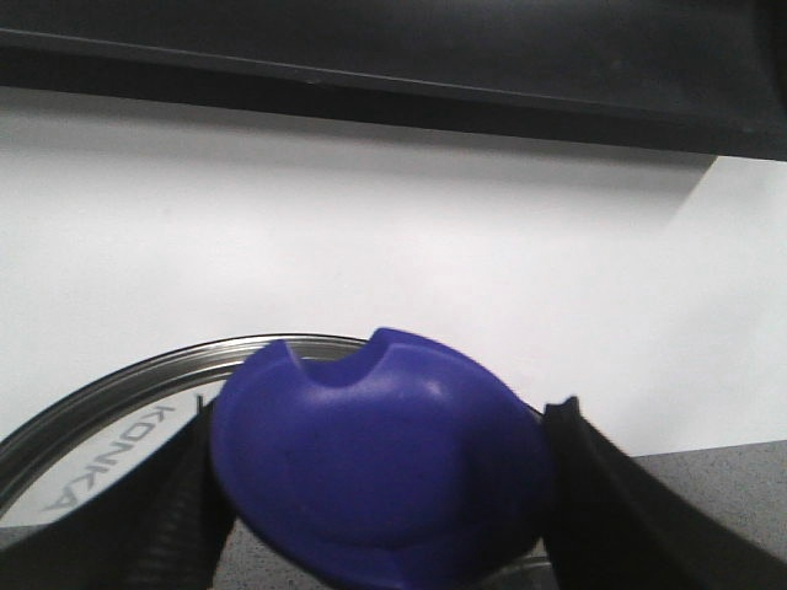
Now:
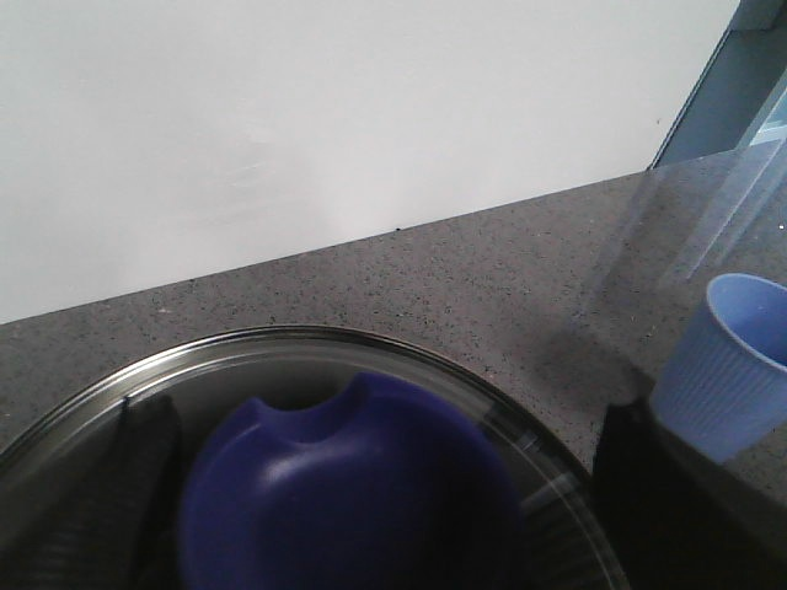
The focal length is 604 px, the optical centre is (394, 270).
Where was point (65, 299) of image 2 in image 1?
hidden
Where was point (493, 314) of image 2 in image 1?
hidden
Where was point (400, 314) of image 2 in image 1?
hidden
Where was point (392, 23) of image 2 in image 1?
[641, 301]
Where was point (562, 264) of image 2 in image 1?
out of view
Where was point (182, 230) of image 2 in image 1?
hidden
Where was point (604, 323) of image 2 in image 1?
out of view
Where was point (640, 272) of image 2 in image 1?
out of view
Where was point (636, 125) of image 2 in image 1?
out of view
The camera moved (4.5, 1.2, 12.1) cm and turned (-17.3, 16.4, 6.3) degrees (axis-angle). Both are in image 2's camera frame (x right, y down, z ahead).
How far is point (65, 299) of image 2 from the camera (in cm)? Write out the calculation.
Same point in image 1: hidden, so can't triangulate
Estimated depth ~ 35.9 cm
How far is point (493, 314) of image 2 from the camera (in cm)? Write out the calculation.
Same point in image 1: hidden, so can't triangulate
Estimated depth ~ 45.2 cm
